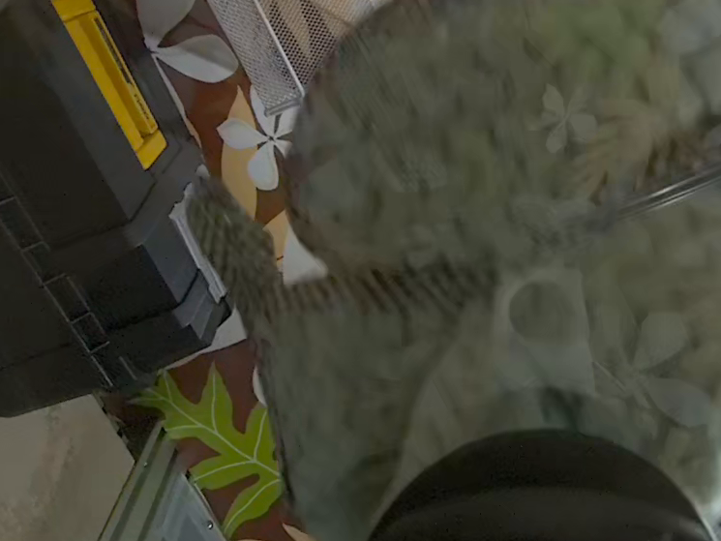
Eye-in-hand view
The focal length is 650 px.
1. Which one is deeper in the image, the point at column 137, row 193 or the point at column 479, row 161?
point at column 137, row 193
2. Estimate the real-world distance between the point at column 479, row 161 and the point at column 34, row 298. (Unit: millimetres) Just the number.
506
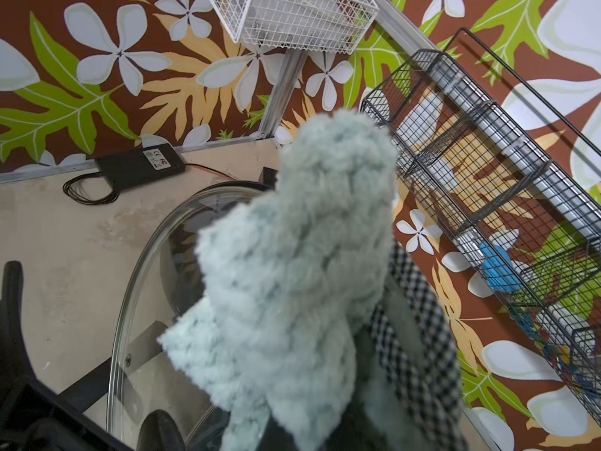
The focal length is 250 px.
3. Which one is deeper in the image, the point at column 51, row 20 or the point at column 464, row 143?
point at column 464, row 143
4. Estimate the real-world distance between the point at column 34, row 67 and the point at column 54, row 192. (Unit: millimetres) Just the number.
177
